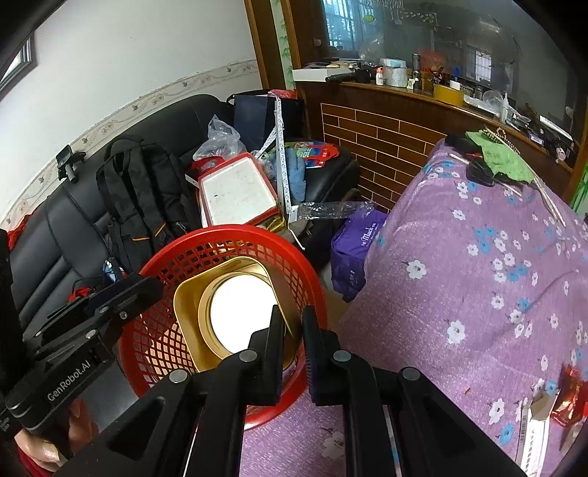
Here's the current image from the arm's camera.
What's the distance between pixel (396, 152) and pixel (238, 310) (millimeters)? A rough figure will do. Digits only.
853
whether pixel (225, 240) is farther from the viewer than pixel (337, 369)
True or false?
true
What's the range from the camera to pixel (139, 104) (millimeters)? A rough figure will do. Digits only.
748
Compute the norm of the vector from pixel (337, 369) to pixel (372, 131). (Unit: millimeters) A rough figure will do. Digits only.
915
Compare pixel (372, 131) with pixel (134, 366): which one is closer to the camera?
pixel (134, 366)
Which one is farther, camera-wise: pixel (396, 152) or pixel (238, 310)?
pixel (396, 152)
